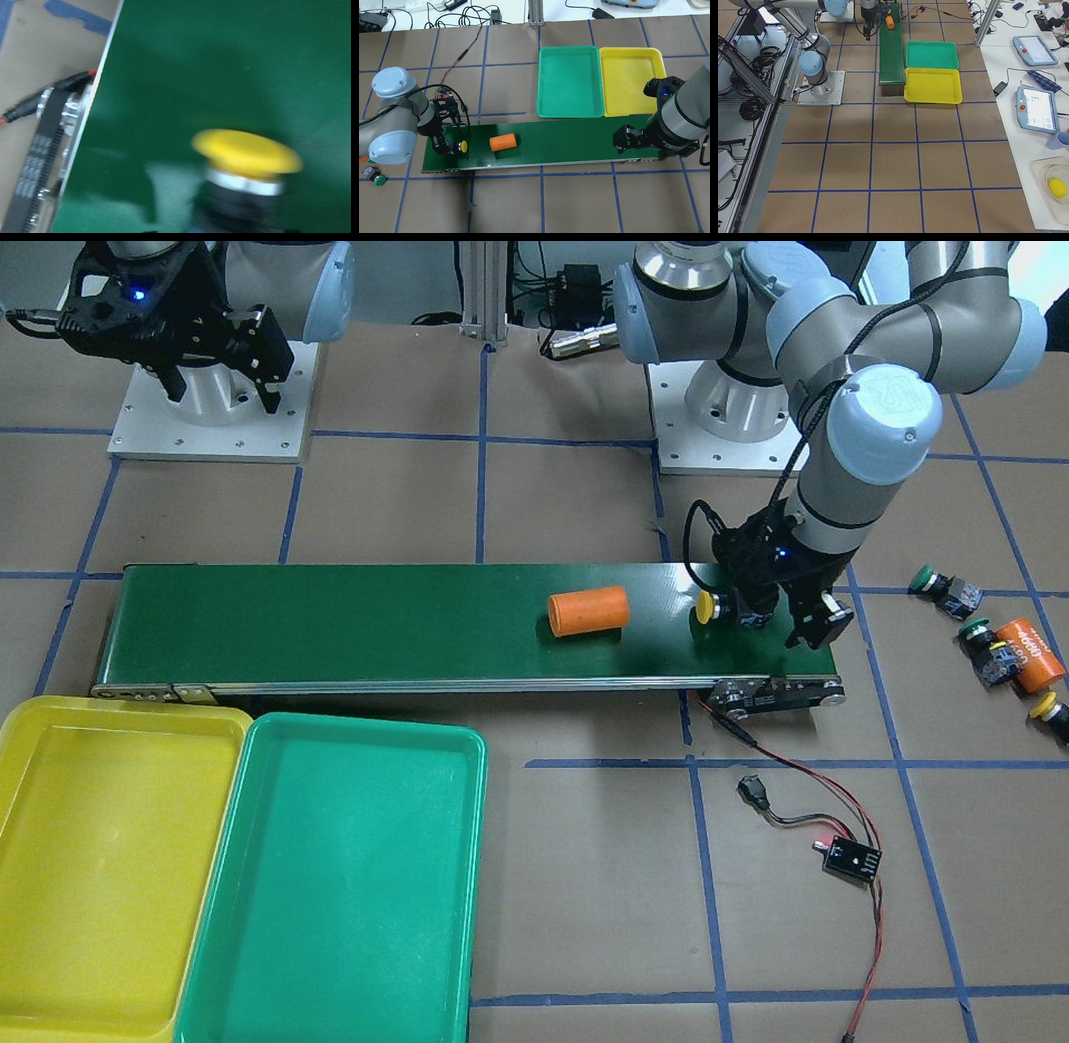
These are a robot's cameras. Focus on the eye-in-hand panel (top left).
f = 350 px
How wide is the yellow button at column 245, row 156 where the fingers would close on it? Reply in plain English. 2.1 cm, roughly.
Along the viewing direction, how far away is the yellow button at column 245, row 156? Reply in plain English. 15.6 cm.
How long is the yellow button at column 245, row 156 at its longest point? Reply in plain English. Maybe 5.5 cm.
